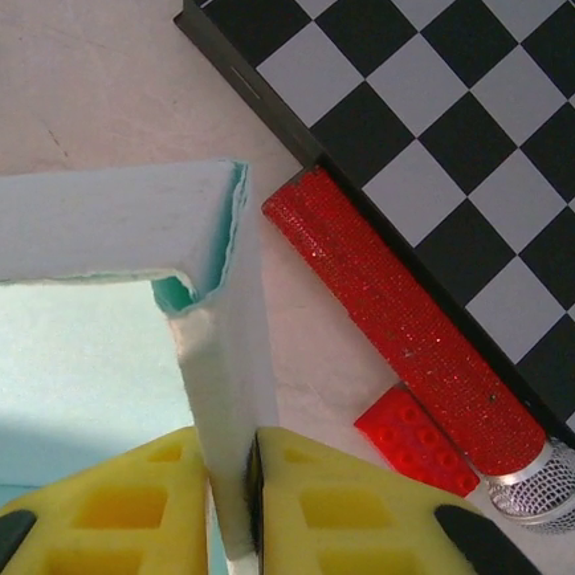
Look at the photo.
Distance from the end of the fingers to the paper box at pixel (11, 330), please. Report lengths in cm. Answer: 6.8 cm
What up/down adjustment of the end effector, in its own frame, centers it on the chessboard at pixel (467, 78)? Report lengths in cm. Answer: 3.8 cm up
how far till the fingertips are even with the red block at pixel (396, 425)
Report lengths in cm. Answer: 13.9 cm
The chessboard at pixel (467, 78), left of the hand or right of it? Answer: right
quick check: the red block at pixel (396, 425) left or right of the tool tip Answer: right
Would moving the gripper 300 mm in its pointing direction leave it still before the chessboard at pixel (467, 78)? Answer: no
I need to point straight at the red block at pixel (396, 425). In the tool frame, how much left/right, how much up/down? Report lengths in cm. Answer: 8.9 cm right, 12.7 cm down
